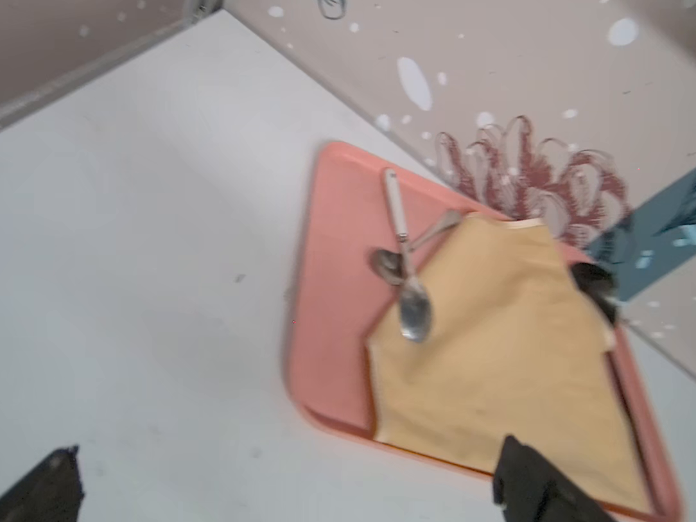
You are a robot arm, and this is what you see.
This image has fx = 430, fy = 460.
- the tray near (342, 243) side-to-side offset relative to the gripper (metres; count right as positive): +0.043
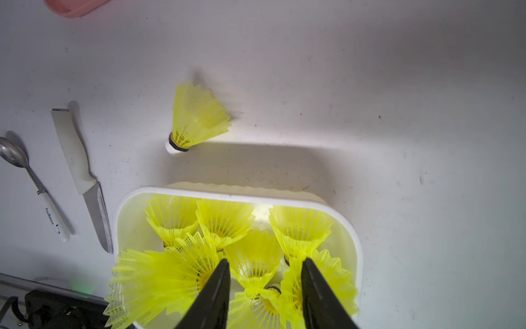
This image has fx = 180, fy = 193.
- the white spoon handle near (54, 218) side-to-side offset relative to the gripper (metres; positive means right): -0.309
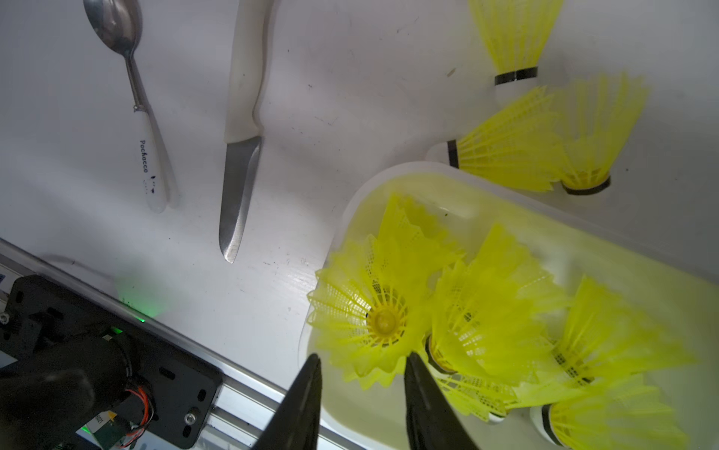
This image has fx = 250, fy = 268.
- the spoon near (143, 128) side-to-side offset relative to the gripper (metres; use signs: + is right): -0.175
